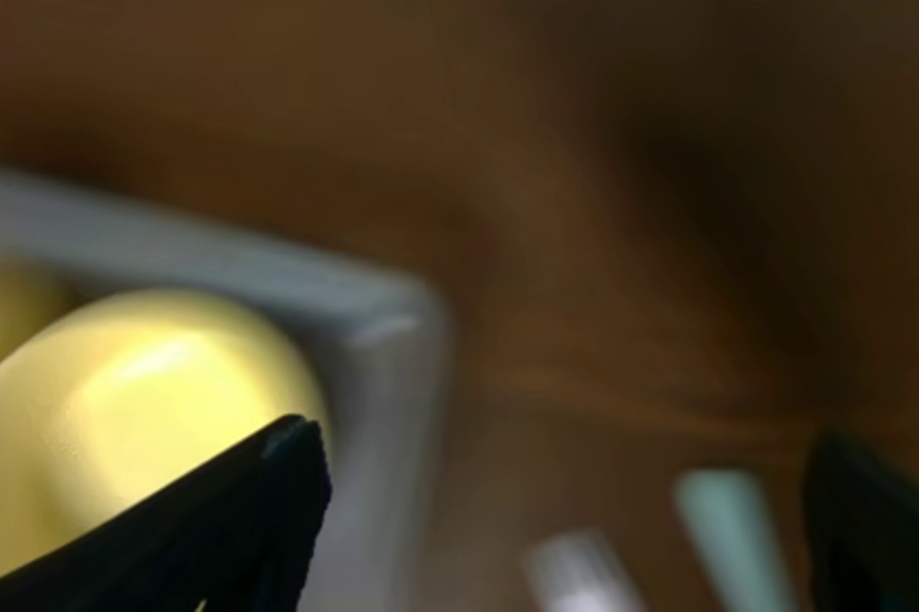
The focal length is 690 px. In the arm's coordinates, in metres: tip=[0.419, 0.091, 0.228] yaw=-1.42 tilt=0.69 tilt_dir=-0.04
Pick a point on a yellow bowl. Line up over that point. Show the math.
Yellow bowl: pixel (160, 374)
Going straight down, the gripper lands at: (478, 425)
Offset right in the picture ≈ -0.128 m
Offset up in the picture ≈ 0.019 m
Picture right, in the arm's axes = (cos(yaw), sin(yaw)) = (cos(-1.42), sin(-1.42)) = (0.150, -0.989)
Picture up, in the arm's axes = (-sin(yaw), cos(yaw)) = (0.989, 0.150)
Move = offset right × picture right + offset up × picture up = -0.128 × (0.150, -0.989) + 0.019 × (0.989, 0.150) = (0.000, 0.129) m
Goal = tip + move = (0.419, 0.091) + (0.000, 0.129) = (0.419, 0.220) m
Length of the move = √(0.000² + 0.129²) = 0.129 m
Lined up to begin with (within 0.02 m)? 0.129 ≥ 0.02, so no
